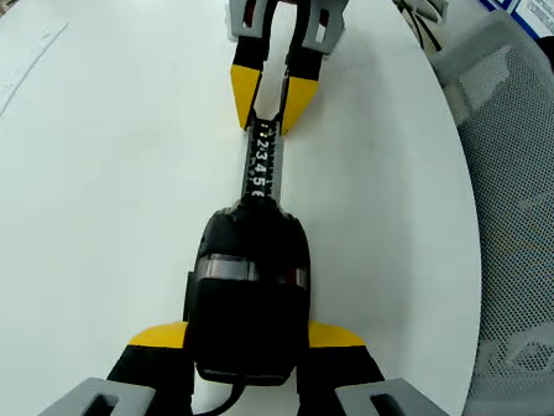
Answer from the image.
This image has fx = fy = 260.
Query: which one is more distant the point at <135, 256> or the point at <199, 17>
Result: The point at <199, 17> is the more distant one.
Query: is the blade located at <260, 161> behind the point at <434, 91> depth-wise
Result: no
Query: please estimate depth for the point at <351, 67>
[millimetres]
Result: About 252mm.
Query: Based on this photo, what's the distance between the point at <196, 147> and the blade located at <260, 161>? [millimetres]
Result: Best guess: 53mm.
